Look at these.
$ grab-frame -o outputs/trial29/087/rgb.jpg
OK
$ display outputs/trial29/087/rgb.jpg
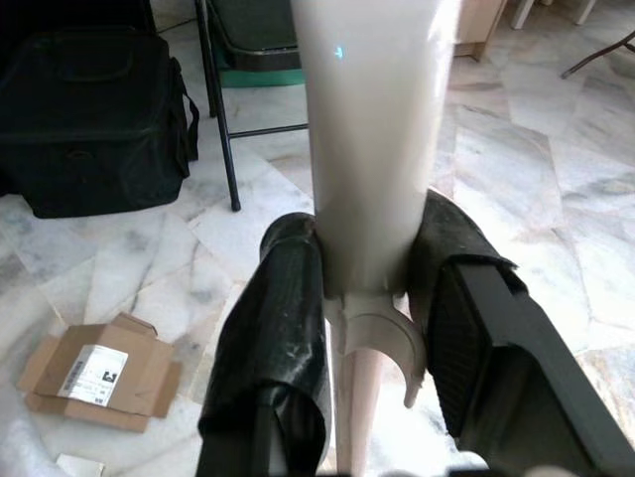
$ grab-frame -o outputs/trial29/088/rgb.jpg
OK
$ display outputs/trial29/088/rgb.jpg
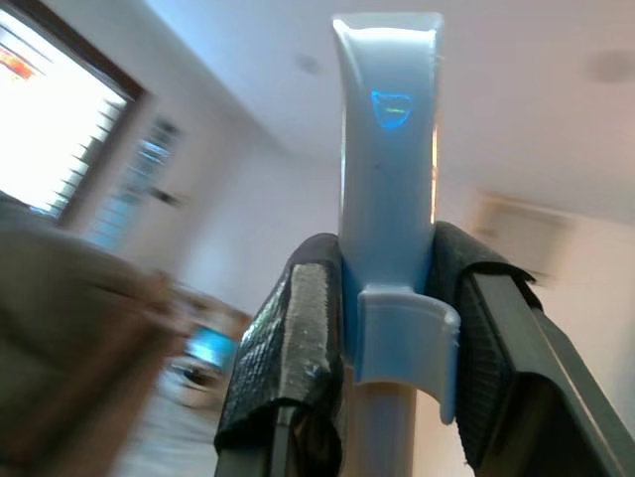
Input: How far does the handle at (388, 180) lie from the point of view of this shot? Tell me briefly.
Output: The depth of the handle at (388, 180) is 8.6 centimetres.
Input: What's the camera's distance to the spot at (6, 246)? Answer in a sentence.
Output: Looking through the camera, the spot at (6, 246) is about 91.2 centimetres away.
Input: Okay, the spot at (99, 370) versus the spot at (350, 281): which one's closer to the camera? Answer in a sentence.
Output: Comparing how far the spot at (99, 370) and the spot at (350, 281) are from the camera, the nearer is the spot at (350, 281).
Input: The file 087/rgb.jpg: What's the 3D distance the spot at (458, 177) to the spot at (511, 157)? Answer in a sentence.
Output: The distance from the spot at (458, 177) to the spot at (511, 157) is 22.7 centimetres.
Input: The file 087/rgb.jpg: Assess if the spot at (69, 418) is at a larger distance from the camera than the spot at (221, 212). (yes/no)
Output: no
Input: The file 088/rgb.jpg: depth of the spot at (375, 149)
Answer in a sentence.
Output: The distance from the camera to the spot at (375, 149) is 8.6 centimetres.
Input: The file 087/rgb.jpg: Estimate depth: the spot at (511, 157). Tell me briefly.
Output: The scene depth at the spot at (511, 157) is 125.3 centimetres.
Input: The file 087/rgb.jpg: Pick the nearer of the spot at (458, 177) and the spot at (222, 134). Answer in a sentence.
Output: Measured from the camera, the closer of the spot at (458, 177) and the spot at (222, 134) is the spot at (222, 134).
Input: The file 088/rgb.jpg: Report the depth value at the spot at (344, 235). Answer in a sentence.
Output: The picture puts the spot at (344, 235) at a depth of 9.0 centimetres.
